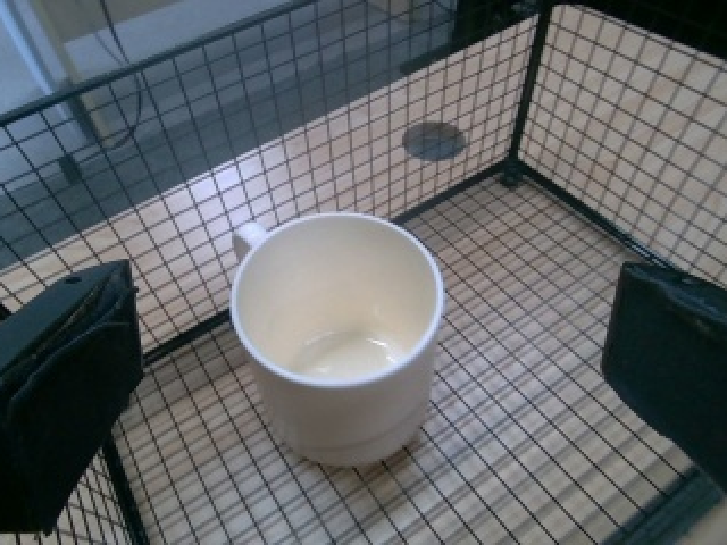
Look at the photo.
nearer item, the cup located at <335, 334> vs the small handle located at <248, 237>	the small handle
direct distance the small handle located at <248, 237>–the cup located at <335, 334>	0.080 m
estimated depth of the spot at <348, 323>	0.276 m
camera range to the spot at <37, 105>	0.147 m
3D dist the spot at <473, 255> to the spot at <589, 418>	0.116 m
